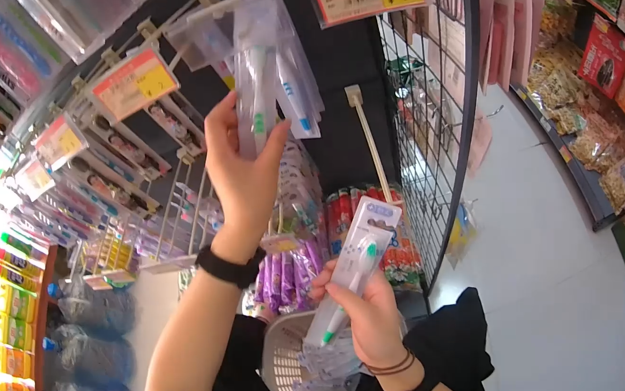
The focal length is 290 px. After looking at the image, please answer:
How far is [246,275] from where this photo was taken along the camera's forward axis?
29.5 centimetres

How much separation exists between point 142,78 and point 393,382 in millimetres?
377

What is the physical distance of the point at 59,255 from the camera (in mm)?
1163

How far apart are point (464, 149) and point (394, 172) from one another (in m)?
0.540

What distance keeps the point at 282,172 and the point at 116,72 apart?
0.363 meters

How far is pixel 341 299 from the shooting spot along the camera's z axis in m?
0.276

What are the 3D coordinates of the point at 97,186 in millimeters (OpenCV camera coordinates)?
(-312, -17, 342)

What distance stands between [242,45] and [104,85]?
0.124 metres

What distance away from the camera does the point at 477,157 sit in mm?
379

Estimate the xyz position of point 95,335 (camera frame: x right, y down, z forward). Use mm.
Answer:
(-965, 618, 926)

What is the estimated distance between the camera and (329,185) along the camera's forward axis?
2.929 feet

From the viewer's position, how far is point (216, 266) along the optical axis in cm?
27.0

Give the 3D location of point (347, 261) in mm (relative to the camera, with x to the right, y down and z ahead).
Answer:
(35, 66, 288)

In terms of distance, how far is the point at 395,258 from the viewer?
2.193 feet

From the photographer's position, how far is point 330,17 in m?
0.162

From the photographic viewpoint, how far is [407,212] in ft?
2.582
